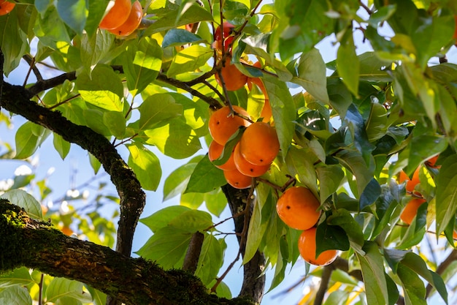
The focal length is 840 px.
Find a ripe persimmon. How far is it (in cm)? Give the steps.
Pixel: (298, 208)
Edge pixels: (282, 194), (315, 223)
Span in pixels = √((315 − 282)² + (223 − 194)²) = 44 px
Real span ≈ 7.0 cm
Distance from the camera = focal length × real span ÷ span in pixels = 840 × 7.0 ÷ 44 = 133.6 cm
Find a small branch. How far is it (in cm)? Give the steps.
Pixel: (193, 252)
Edge pixels: (188, 271), (199, 232)
Span in pixels = √((199 − 188)² + (271 − 232)²) = 41 px
Real span ≈ 7.6 cm
Distance from the camera = focal length × real span ÷ span in pixels = 840 × 7.6 ÷ 41 = 155.7 cm
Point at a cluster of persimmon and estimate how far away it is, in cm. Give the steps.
Pixel: (245, 149)
Edge pixels: (222, 107), (258, 176)
Span in pixels = √((258 − 222)² + (176 − 107)²) = 78 px
Real span ≈ 12.5 cm
Distance from the camera = focal length × real span ÷ span in pixels = 840 × 12.5 ÷ 78 = 134.6 cm
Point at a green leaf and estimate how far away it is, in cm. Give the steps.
Pixel: (281, 110)
Edge pixels: (274, 77), (285, 155)
Span in pixels = √((285 − 274)² + (155 − 77)²) = 79 px
Real span ≈ 12.0 cm
Distance from the camera = focal length × real span ÷ span in pixels = 840 × 12.0 ÷ 79 = 127.6 cm
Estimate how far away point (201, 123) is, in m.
1.74
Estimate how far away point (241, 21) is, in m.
1.42
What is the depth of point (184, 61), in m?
1.51
